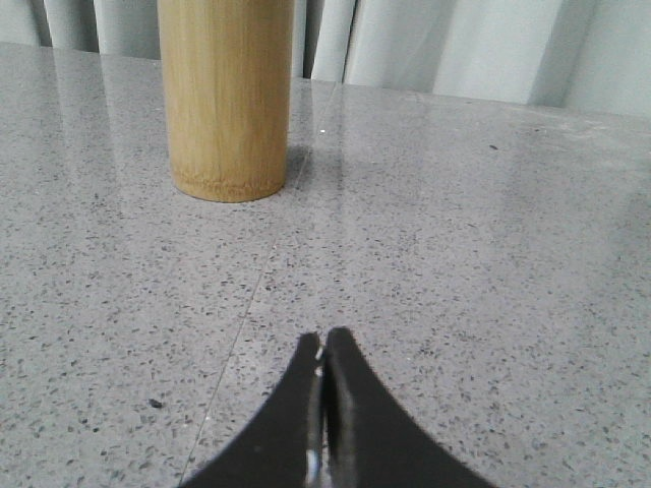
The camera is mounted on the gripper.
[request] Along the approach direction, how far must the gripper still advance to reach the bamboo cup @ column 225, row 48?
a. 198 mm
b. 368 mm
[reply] a
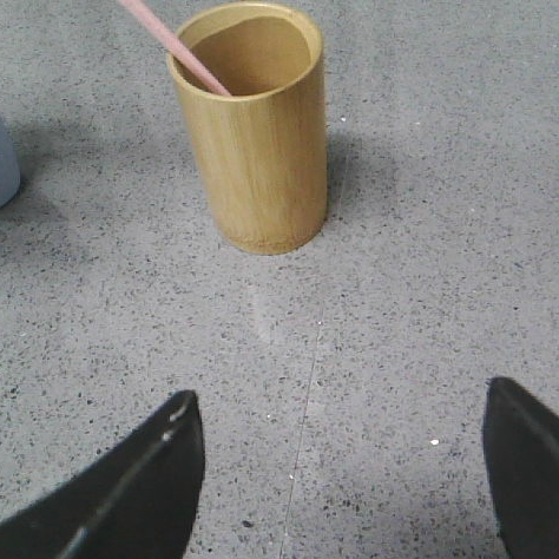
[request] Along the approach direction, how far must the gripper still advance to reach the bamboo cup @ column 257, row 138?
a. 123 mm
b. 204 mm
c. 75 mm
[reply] b
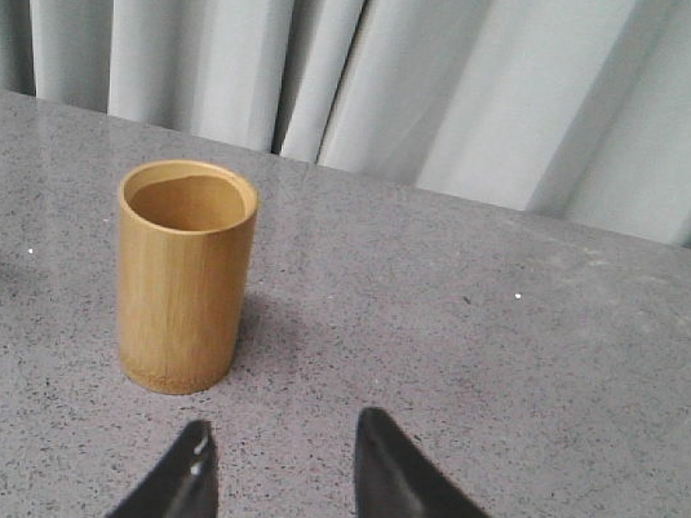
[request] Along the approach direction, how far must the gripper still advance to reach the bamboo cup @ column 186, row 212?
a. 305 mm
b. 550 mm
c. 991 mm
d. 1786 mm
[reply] a
